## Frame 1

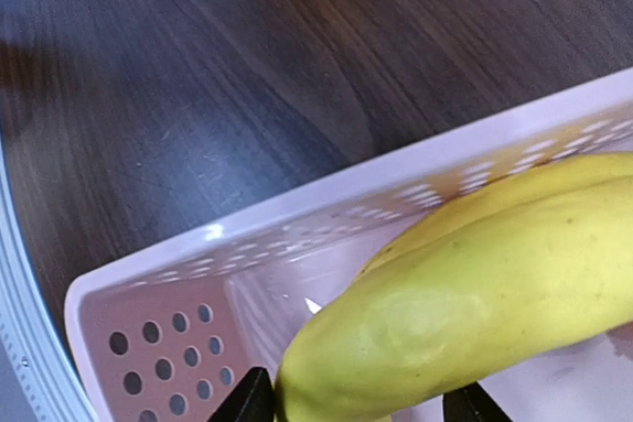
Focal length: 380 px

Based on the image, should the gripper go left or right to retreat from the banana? left
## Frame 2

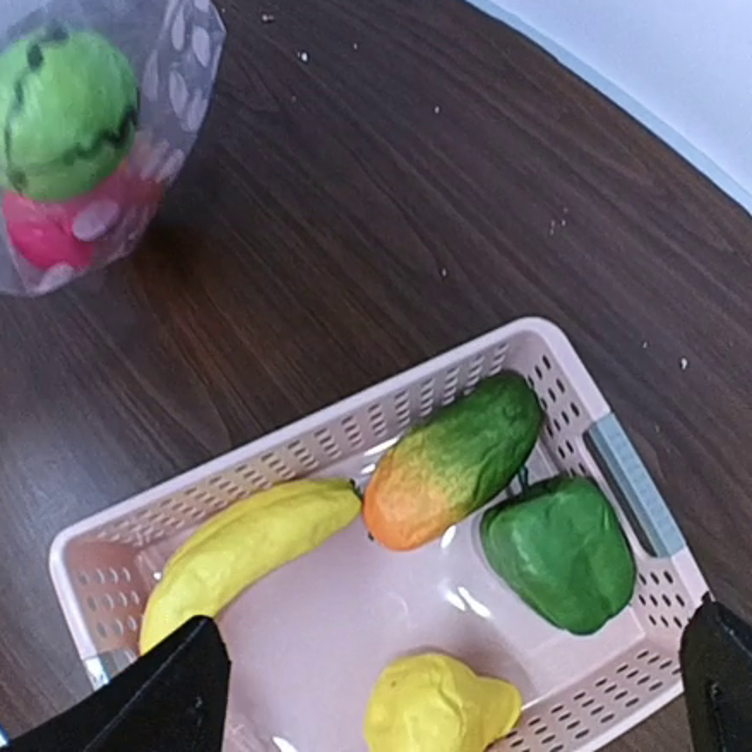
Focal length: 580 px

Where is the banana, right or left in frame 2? left
